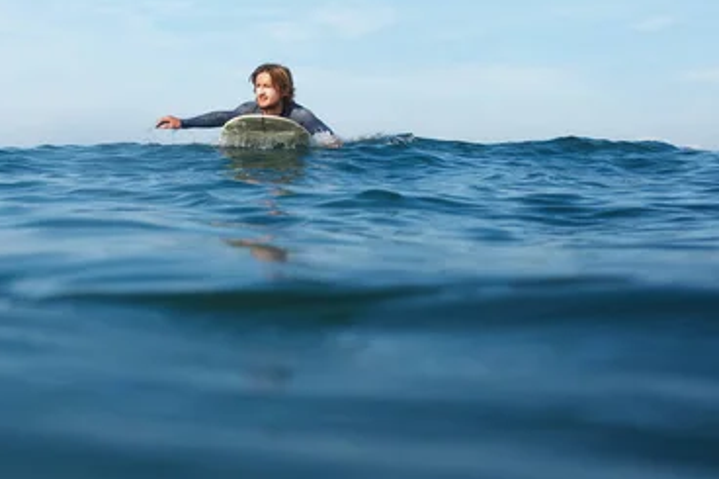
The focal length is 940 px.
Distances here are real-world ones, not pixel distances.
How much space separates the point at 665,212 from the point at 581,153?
7.96 metres

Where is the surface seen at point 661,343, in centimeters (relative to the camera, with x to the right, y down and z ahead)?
(102, 35, 329)

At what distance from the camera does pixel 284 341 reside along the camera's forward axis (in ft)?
10.2

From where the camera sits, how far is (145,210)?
271 inches

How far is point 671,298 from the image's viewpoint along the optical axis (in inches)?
154

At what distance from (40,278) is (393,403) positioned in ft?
6.94

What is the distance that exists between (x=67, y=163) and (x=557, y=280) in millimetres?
9319

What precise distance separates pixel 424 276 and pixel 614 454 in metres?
2.03

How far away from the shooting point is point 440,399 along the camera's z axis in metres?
2.62

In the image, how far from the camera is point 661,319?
359cm

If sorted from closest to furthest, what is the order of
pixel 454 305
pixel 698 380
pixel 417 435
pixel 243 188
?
pixel 417 435 < pixel 698 380 < pixel 454 305 < pixel 243 188

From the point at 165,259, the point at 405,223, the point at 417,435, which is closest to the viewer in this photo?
the point at 417,435

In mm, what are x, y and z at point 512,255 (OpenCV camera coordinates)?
(804, 83, 5063)

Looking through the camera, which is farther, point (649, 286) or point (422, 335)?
point (649, 286)

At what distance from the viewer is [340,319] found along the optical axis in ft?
11.2

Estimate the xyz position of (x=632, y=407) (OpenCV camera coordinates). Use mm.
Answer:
(731, 454, 2614)

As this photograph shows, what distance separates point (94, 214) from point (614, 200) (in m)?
4.71

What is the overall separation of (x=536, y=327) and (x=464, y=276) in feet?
2.89

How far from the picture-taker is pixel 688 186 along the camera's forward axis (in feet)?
34.0

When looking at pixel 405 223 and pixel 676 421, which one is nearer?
pixel 676 421

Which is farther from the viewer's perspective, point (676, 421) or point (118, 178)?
point (118, 178)

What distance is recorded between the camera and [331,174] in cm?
986

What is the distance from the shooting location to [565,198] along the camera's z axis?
8885 millimetres
